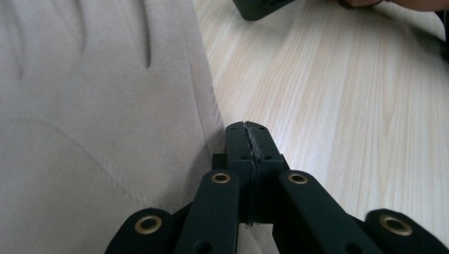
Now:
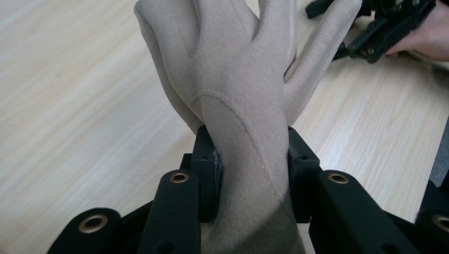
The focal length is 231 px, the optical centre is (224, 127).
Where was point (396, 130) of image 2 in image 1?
[398, 135]
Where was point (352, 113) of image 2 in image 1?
[323, 113]
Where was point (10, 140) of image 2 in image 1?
out of view
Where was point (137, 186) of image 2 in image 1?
out of view
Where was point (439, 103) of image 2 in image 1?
[437, 81]
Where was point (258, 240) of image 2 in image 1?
moved
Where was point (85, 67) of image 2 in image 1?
out of view
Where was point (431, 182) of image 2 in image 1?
out of view
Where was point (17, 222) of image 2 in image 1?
out of view
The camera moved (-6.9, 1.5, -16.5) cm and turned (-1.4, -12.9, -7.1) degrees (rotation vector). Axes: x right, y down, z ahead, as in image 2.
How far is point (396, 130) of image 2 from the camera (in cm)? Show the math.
Match in image 1: (398, 135)
Lens distortion: small
With the camera's turn undone = (398, 135) rotated by (1.4, 12.9, 7.1) degrees = (495, 161)
Disparity in x = 495 − 396 = 99 px
Pixels from centre = 495 − 224 = 271 px
Depth = (focal length × move right − pixels from centre × move ahead) / disparity = (231 × (-6.9) − 271 × (-16.5)) / 99 = (-1593.9 − (-4471.5)) / 99 = 2877.6 / 99 = 29.1 cm
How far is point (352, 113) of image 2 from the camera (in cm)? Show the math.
Match in image 1: (323, 113)
Lens distortion: small
With the camera's turn undone = (323, 113) rotated by (1.4, 12.9, 7.1) degrees = (394, 123)
Disparity in x = 394 − 352 = 42 px
Pixels from centre = 394 − 224 = 170 px
Depth = (focal length × move right − pixels from centre × move ahead) / disparity = (231 × (-6.9) − 170 × (-16.5)) / 42 = (-1593.9 − (-2805)) / 42 = 1211.1 / 42 = 28.8 cm
